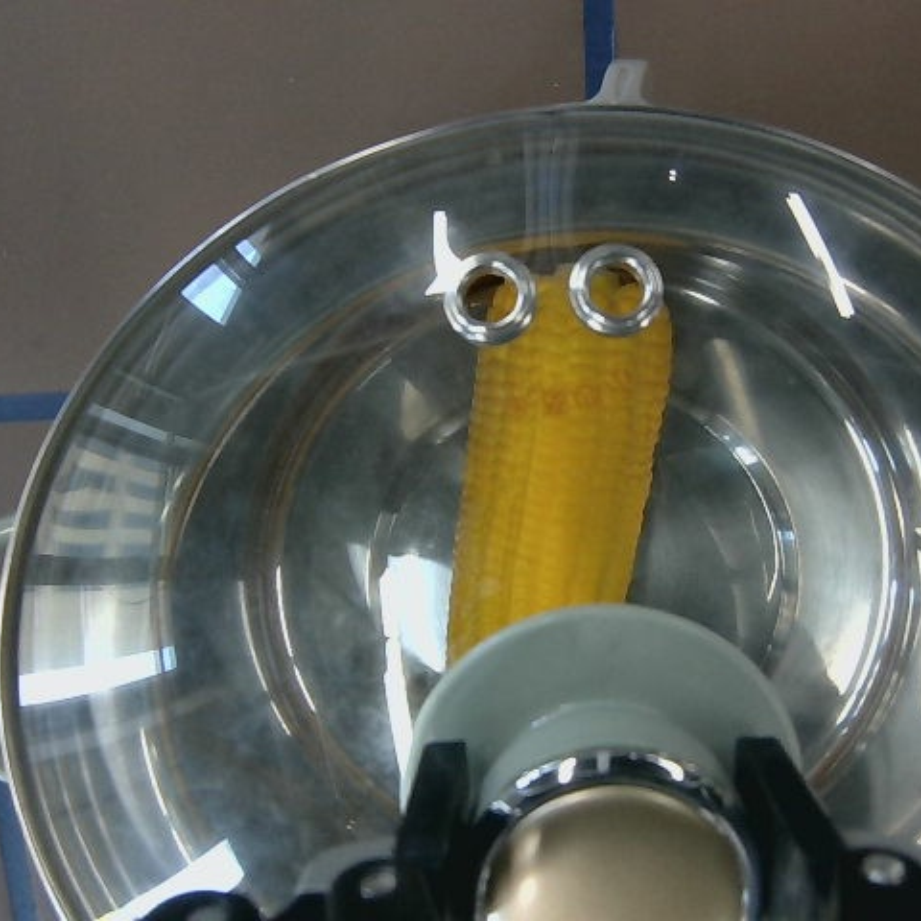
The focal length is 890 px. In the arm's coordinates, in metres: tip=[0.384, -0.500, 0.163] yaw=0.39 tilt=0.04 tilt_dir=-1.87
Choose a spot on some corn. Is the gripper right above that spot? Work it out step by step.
Corn: pixel (570, 398)
Going straight down, the gripper lands at: (601, 787)
Offset right in the picture ≈ -0.004 m
Offset up in the picture ≈ 0.067 m
Picture right, in the arm's axes = (cos(yaw), sin(yaw)) = (cos(0.39), sin(0.39)) = (0.925, 0.380)
Picture up, in the arm's axes = (-sin(yaw), cos(yaw)) = (-0.380, 0.925)
Move = offset right × picture right + offset up × picture up = -0.004 × (0.925, 0.380) + 0.067 × (-0.380, 0.925) = (-0.029, 0.060) m
Goal = tip + move = (0.384, -0.500) + (-0.029, 0.060) = (0.355, -0.440) m
Length of the move = √((-0.029)² + 0.060²) = 0.067 m
Lined up (within 0.02 m)? 0.067 ≥ 0.02, so no
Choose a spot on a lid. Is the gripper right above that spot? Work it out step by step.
Lid: pixel (895, 488)
Going straight down, the gripper lands at: (601, 787)
Offset right in the picture ≈ 0.090 m
Offset up in the picture ≈ 0.038 m
Picture right, in the arm's axes = (cos(yaw), sin(yaw)) = (cos(0.39), sin(0.39)) = (0.925, 0.380)
Picture up, in the arm's axes = (-sin(yaw), cos(yaw)) = (-0.380, 0.925)
Move = offset right × picture right + offset up × picture up = 0.090 × (0.925, 0.380) + 0.038 × (-0.380, 0.925) = (0.069, 0.069) m
Goal = tip + move = (0.384, -0.500) + (0.069, 0.069) = (0.453, -0.431) m
Length of the move = √(0.069² + 0.069²) = 0.098 m
Lined up (within 0.02 m)? 0.098 ≥ 0.02, so no
